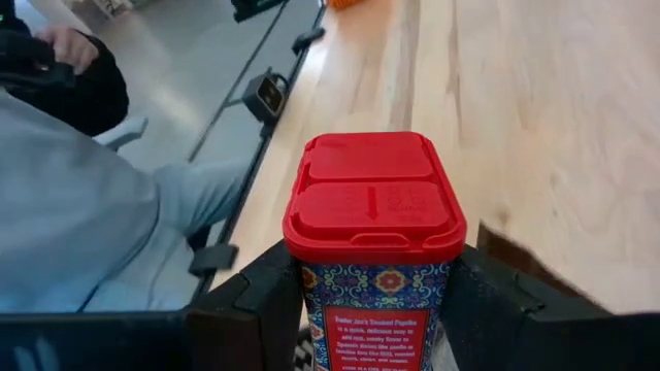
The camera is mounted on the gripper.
- From the camera, how far is the red-lidded shaker at pixel (373, 207), in millimetres? Tell me briefly.
- Looks like 84 millimeters.
- From the camera, how far is the spot at pixel (546, 295), in millimetres? Tell me briefly.
- Looks like 63 millimeters.
- From the camera, how far is the spot at pixel (421, 120), in millimetres? Tell me briefly.
- Looks like 332 millimeters.
- From the camera, how far is the spot at pixel (358, 149), in millimetres? Tell me briefly.
- Looks like 106 millimeters.
- From the camera, how far is the spot at pixel (477, 212), in millimetres? Tell me briefly.
- Looks like 246 millimeters.
- From the camera, how far is the spot at pixel (316, 97), in millimetres? Tell me briefly.
- Looks like 448 millimeters.
- Let me know the depth of the spot at pixel (175, 231). (in millimetres) Tell me briefly.
- Somewhere near 845 millimeters.
- Along the viewing direction, how far away is the spot at pixel (500, 121), in millimetres? Tell me briefly.
- Approximately 288 millimeters.
